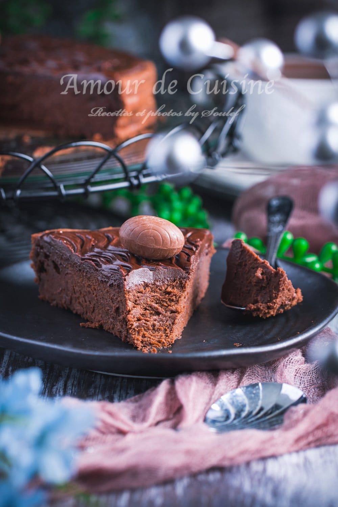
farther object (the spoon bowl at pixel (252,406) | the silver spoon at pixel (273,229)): the silver spoon
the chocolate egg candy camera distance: 14.9 inches
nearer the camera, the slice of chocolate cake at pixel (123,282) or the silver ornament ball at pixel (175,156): the slice of chocolate cake
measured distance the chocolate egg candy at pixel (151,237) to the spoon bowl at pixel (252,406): 3.6 inches
